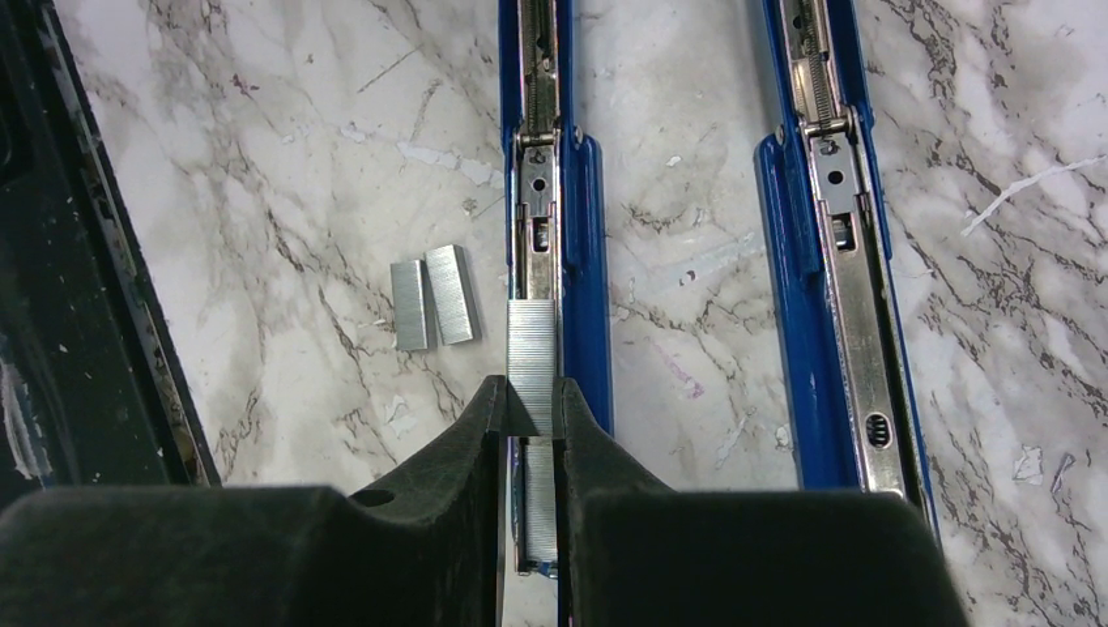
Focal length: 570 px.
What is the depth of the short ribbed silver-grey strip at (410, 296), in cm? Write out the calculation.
Actual span ≈ 3.2 cm
Edges: (408, 262), (415, 349)
Span in the image = √((415 − 408)² + (349 − 262)²) = 87 px
Depth = focal length × actual span ÷ span in the image = 570 × 3.2 ÷ 87 = 21.0 cm
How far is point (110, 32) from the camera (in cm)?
25.2
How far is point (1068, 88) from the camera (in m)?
0.17
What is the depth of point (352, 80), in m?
0.22
